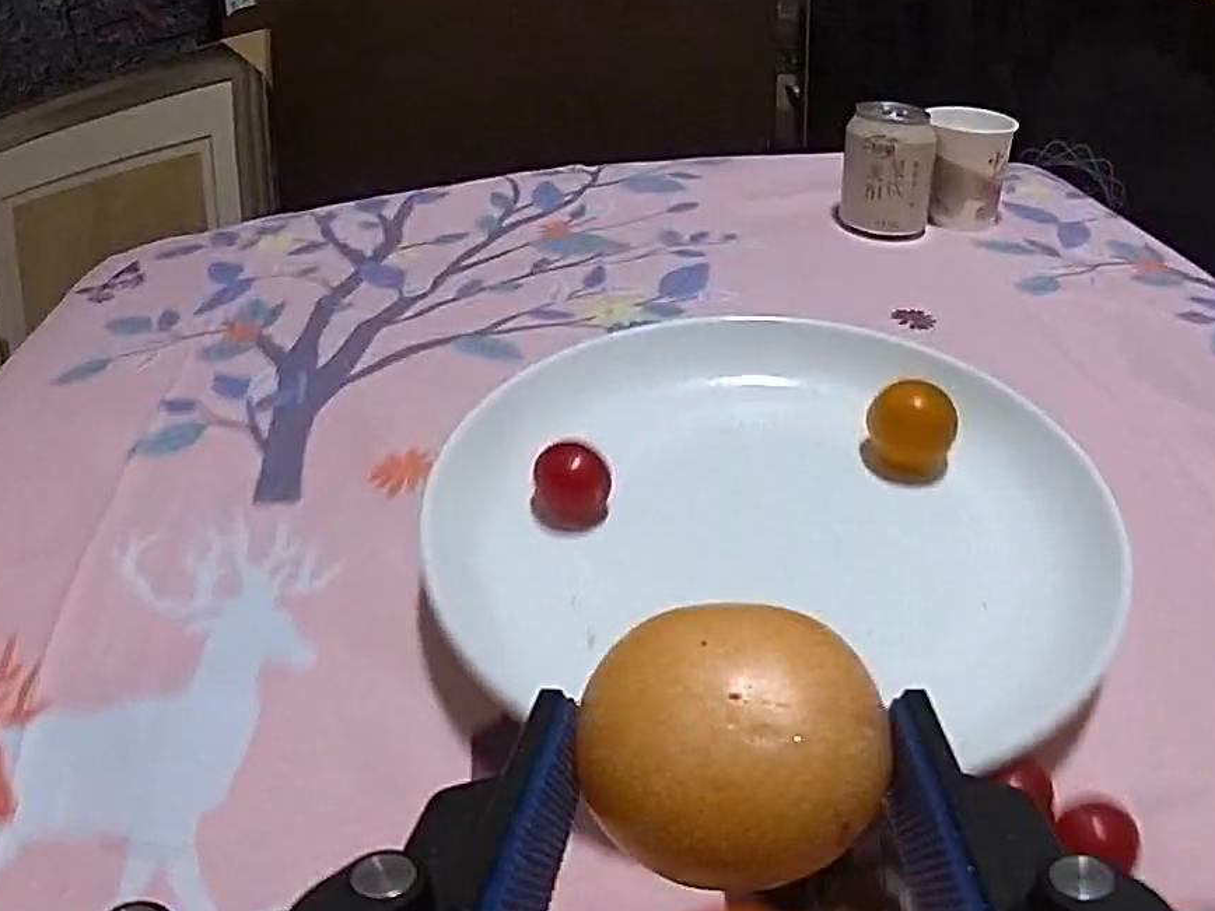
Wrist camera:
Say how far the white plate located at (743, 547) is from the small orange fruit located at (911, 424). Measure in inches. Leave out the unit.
3.4

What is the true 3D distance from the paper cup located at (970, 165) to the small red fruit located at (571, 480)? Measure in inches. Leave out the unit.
16.6

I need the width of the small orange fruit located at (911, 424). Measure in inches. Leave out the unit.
1.5

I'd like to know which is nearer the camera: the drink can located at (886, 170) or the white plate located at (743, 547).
white plate

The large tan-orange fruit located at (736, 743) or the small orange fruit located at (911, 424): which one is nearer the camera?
large tan-orange fruit

